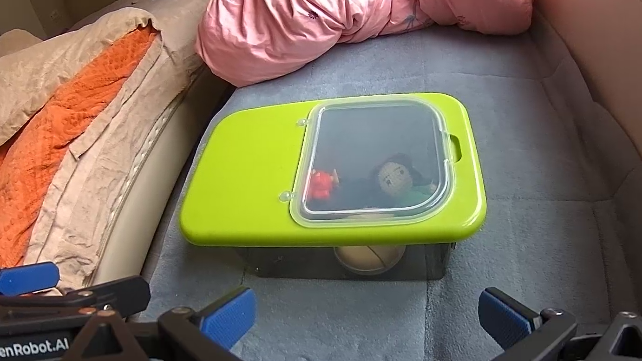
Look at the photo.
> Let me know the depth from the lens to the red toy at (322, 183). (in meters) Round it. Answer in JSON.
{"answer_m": 0.40}
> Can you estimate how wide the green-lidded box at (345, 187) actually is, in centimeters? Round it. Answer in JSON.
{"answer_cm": 25}
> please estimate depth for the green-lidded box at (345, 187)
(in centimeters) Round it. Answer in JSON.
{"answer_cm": 39}
